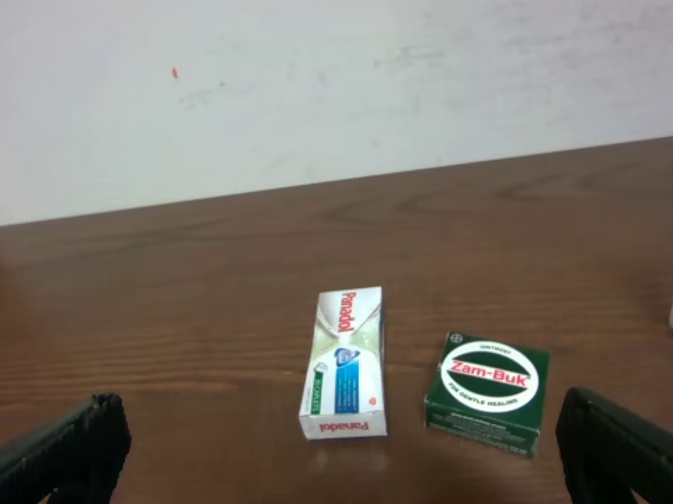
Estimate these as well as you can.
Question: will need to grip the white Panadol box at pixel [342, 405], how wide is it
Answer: Approx. 4.7 cm

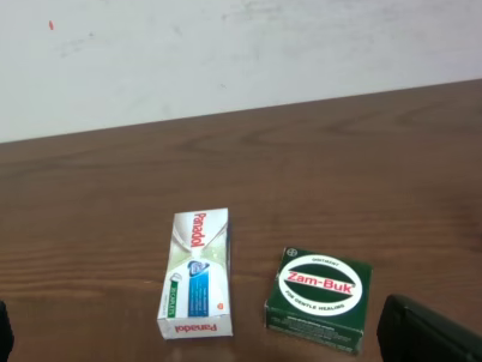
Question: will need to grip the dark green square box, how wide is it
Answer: Approx. 6.1 cm

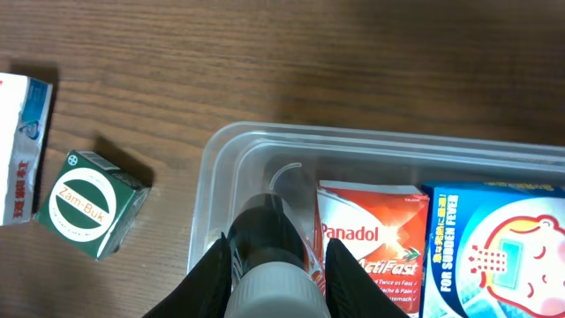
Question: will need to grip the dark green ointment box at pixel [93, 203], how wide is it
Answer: Approx. 6.5 cm

